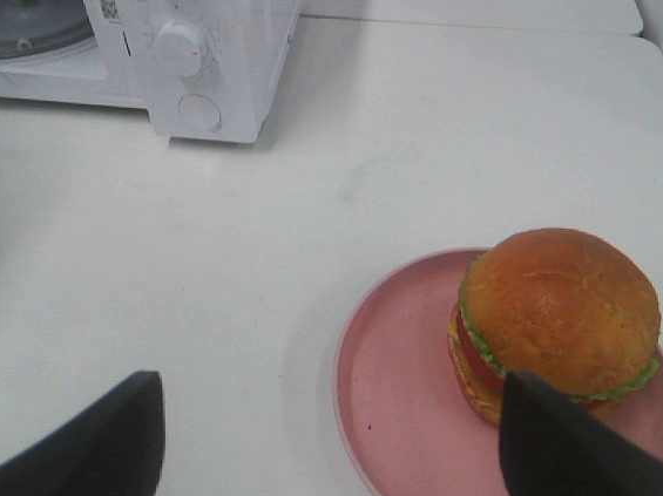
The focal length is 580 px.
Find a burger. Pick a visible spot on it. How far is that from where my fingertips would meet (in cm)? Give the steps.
Where the fingertips would meet: pixel (335, 411), depth ≈ 12.0 cm
Burger: pixel (556, 323), depth ≈ 28.5 cm
Forward = object depth - fingertip depth = 28.5 - 12.0 = 16.5 cm
Right of the fingertips ≈ 10.7 cm
Down from the fingertips ≈ -0.1 cm
Total distance = √(forward² + right² + down²) = √(16.5² + 10.7² + (-0.1)²) = 19.7 cm
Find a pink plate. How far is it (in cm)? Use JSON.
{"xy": [405, 423], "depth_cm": 36.7}
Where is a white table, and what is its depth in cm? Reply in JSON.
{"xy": [312, 211], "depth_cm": 48.9}
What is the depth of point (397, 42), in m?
0.65
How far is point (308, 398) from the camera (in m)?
0.38
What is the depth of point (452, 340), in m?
0.37
